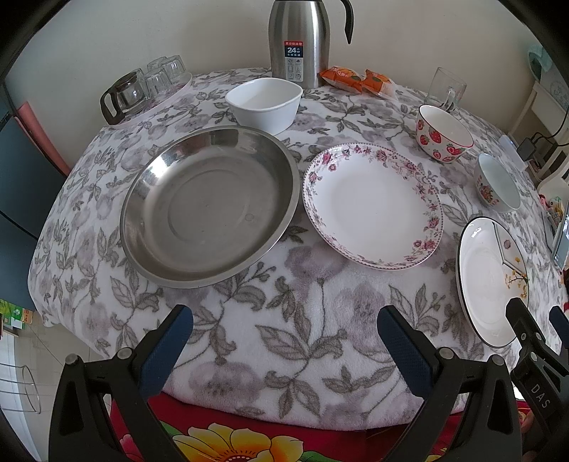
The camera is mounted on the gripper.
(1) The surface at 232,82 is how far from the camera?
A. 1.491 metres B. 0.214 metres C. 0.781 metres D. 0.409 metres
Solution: D. 0.409 metres
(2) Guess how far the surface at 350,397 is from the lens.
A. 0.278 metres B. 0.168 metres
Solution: B. 0.168 metres
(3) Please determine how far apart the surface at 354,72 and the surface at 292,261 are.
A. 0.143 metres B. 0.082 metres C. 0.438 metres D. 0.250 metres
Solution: C. 0.438 metres
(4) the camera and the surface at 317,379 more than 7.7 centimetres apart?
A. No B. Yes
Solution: B. Yes
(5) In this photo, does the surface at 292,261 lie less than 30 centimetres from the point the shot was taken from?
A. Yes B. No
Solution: A. Yes
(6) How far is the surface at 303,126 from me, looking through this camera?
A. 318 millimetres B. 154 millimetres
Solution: A. 318 millimetres
